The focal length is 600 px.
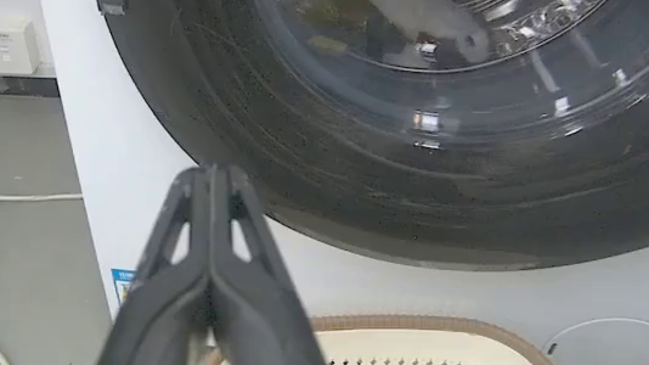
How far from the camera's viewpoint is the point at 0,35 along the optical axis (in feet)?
3.371

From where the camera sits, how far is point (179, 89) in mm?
417

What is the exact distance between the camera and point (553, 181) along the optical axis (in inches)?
17.50

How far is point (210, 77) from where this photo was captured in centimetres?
41.5

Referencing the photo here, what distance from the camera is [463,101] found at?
1.551 feet

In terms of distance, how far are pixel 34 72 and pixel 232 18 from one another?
85.6 cm

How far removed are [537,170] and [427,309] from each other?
0.207 metres

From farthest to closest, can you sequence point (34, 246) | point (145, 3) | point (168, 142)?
point (34, 246)
point (168, 142)
point (145, 3)

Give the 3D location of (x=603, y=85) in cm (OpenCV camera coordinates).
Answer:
(19.2, -6.8, 44.8)

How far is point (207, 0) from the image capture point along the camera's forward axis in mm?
391

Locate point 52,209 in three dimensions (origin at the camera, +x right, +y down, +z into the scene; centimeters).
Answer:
(-42.1, 4.5, 87.1)

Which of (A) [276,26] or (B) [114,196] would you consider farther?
(B) [114,196]

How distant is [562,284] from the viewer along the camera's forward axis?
56.7 centimetres

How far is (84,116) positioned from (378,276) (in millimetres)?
303

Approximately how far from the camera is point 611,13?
17.37 inches

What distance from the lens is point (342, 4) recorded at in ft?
1.441

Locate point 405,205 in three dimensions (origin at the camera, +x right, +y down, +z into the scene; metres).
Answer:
(0.057, 0.017, 0.463)

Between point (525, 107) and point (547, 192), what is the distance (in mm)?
64

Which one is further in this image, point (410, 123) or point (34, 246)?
point (34, 246)

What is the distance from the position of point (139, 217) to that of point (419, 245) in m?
0.252

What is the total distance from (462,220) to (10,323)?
568 millimetres

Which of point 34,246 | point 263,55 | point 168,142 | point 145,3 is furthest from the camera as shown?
point 34,246

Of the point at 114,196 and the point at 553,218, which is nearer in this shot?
the point at 553,218
